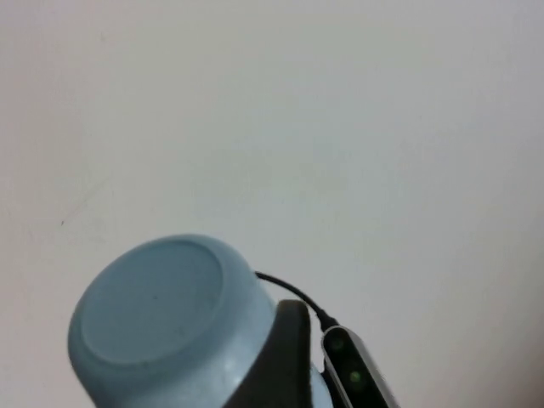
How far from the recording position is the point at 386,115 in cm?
45.9

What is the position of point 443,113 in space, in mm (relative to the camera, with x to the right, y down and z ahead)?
(154, -87, 474)

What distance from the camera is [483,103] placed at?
0.482 meters

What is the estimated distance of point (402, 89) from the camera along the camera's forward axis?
454 mm

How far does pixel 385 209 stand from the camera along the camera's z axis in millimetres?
495

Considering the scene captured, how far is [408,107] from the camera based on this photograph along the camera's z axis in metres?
0.462

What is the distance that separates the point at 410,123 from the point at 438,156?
4.7 cm

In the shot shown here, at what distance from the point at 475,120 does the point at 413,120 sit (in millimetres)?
65

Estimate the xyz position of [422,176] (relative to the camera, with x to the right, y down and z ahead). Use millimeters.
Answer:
(141, -31, 493)

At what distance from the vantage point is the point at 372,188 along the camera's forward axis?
0.482 metres

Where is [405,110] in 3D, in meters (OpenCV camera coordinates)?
(0.117, -0.087, 0.462)

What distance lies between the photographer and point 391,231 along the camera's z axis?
507mm

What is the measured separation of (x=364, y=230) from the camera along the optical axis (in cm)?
49.8

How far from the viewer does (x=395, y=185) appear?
48.9 centimetres
